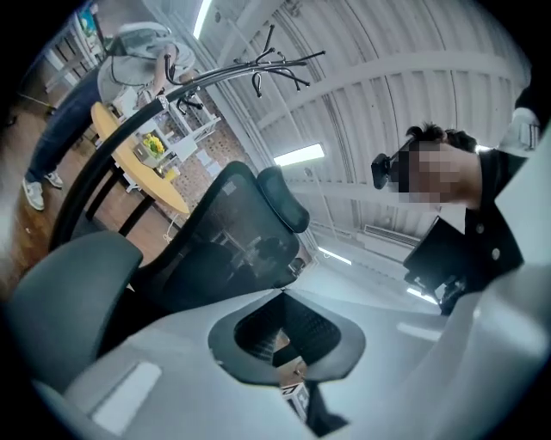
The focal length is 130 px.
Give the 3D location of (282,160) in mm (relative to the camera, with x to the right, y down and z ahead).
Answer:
(82, -1040, 2064)

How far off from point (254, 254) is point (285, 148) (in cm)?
246.9

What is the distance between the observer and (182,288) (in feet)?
0.961

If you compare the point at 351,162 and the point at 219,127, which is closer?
the point at 351,162

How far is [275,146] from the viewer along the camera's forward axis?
2486 mm

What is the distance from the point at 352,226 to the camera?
8.928 feet

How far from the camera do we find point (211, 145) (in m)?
2.171

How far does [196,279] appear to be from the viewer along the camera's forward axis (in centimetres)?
32.3

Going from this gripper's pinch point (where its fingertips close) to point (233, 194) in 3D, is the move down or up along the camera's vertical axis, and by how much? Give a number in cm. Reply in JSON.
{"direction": "up", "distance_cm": 14.2}

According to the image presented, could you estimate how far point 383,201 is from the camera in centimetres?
151.6

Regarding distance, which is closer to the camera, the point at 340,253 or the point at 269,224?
the point at 269,224

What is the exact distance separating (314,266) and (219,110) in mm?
5026

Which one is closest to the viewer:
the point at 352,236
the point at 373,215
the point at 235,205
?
the point at 235,205

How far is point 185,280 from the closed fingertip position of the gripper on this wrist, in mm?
345

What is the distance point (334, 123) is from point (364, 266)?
11.935 feet

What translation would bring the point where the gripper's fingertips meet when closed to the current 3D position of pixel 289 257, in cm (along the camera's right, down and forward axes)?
(4.8, 11.5, 49.0)

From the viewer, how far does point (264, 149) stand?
95.04 inches

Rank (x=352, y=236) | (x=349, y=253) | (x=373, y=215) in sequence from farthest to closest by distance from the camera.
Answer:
1. (x=349, y=253)
2. (x=352, y=236)
3. (x=373, y=215)

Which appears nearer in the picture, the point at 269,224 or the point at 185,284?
the point at 185,284

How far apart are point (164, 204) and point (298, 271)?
4.598ft

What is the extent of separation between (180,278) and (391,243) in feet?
8.736

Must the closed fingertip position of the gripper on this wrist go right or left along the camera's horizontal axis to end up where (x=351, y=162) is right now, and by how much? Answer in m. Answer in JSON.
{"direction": "right", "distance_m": 1.136}

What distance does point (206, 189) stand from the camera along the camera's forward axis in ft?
7.519

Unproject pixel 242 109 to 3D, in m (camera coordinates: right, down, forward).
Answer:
(-0.669, -2.125, 1.957)

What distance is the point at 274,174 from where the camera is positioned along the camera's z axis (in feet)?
1.575

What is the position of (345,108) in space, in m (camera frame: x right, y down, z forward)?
(0.861, -1.445, 1.230)

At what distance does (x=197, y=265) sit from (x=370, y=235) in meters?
2.639
